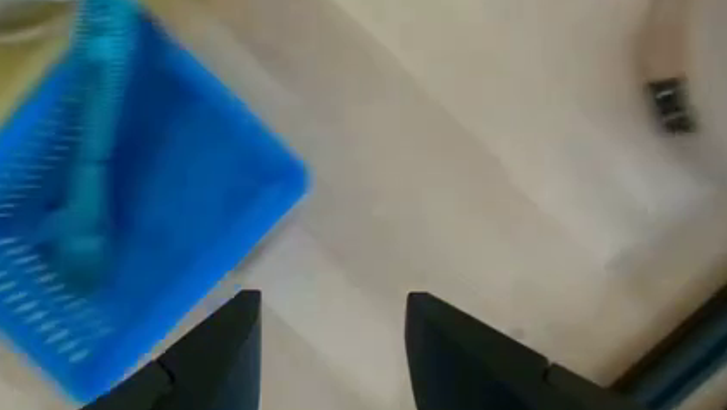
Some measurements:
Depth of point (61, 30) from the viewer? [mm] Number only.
268

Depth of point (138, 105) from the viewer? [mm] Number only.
278

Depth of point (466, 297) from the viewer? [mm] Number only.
314

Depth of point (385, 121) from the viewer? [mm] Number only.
299

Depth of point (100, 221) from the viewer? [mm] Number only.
258

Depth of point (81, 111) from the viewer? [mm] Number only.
228

